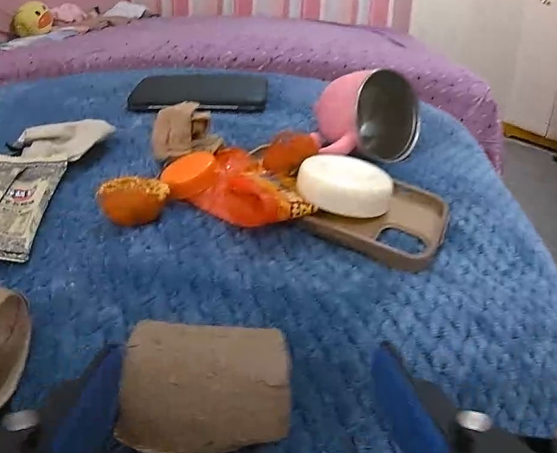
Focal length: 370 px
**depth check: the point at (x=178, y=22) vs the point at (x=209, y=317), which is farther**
The point at (x=178, y=22), I'd say.

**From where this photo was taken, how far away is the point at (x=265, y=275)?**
Somewhere near 17.9 centimetres.

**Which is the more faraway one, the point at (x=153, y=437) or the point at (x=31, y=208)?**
The point at (x=31, y=208) is the farther one.

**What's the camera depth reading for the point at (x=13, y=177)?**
It's about 21.6 centimetres away.

